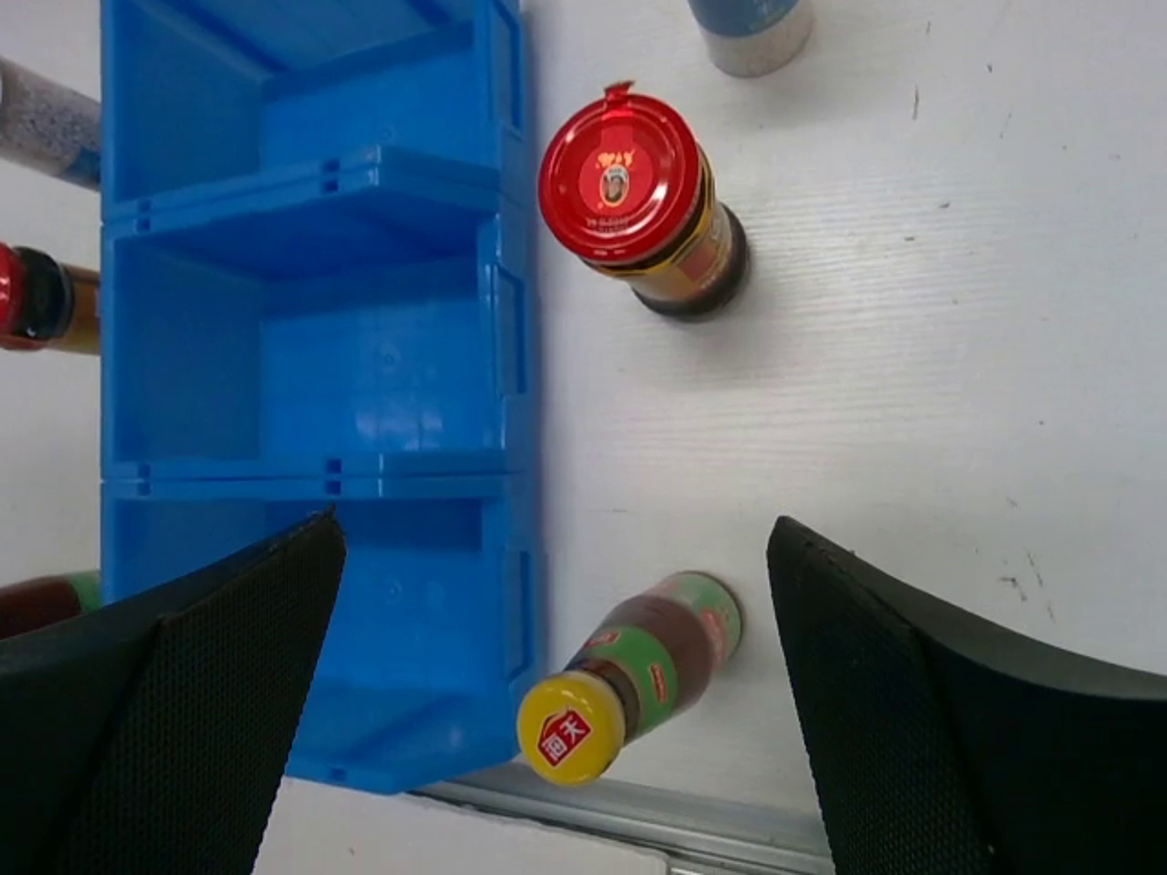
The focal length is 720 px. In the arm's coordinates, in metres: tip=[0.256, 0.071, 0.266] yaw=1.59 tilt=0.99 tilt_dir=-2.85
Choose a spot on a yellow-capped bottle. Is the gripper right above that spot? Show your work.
Yellow-capped bottle: at (653, 655)
Where the gripper would land: (753, 501)
Gap right in the image ≈ -0.013 m
Gap up in the image ≈ -0.053 m
Image right, in the arm's axes = (cos(yaw), sin(yaw)) = (cos(1.59), sin(1.59)) = (-0.019, 1.000)
Image up, in the arm's axes = (-sin(yaw), cos(yaw)) = (-1.000, -0.019)
Move = gap right * image right + gap up * image up = -0.013 * (-0.019, 1.000) + (-0.053) * (-1.000, -0.019) = (0.053, -0.012) m
New position = tip + move = (0.256, 0.071) + (0.053, -0.012) = (0.309, 0.059) m
Length of the move = sqrt(0.053^2 + (-0.012)^2) = 0.054 m
Lined up (within 0.02 m)? 0.054 >= 0.02, so no
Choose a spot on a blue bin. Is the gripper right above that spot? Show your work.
Blue bin: at (431, 657)
Where the gripper would land: (753, 501)
Gap right in the image ≈ -0.202 m
Gap up in the image ≈ -0.103 m
Image right, in the arm's axes = (cos(yaw), sin(yaw)) = (cos(1.59), sin(1.59)) = (-0.019, 1.000)
Image up, in the arm's axes = (-sin(yaw), cos(yaw)) = (-1.000, -0.019)
Move = gap right * image right + gap up * image up = -0.202 * (-0.019, 1.000) + (-0.103) * (-1.000, -0.019) = (0.107, -0.200) m
New position = tip + move = (0.256, 0.071) + (0.107, -0.200) = (0.363, -0.129) m
Length of the move = sqrt(0.107^2 + (-0.200)^2) = 0.227 m
Lined up (within 0.02 m)? 0.227 >= 0.02, so no
